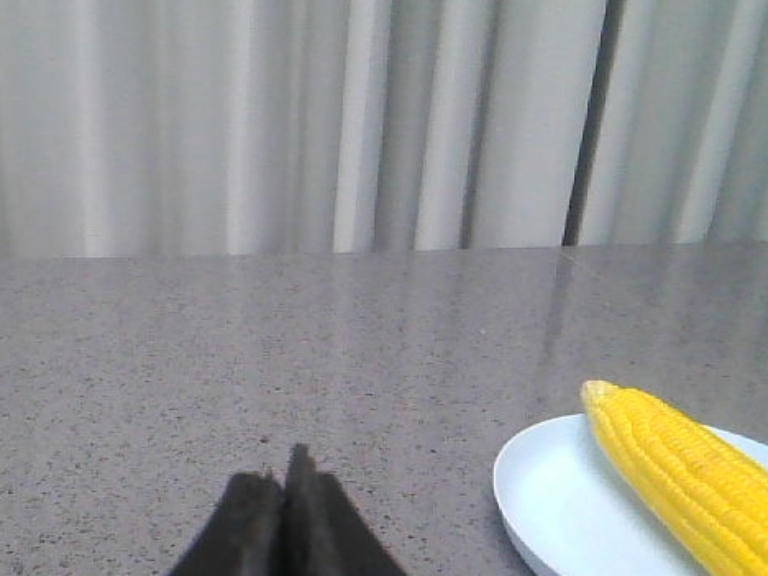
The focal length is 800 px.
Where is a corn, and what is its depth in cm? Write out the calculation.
Location: (711, 498)
Endpoints: (675, 537), (753, 460)
Size in the image = sqrt((753 - 675)^2 + (537 - 460)^2) = 110 px
Real size: about 5.2 cm
Distance = focal length * real size / size in the image = 800 * 5.2 / 110 = 37.8 cm
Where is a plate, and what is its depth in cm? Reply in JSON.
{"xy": [580, 540], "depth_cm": 38.6}
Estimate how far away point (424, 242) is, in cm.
81.7
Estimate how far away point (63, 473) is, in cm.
43.0
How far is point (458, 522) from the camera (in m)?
0.402
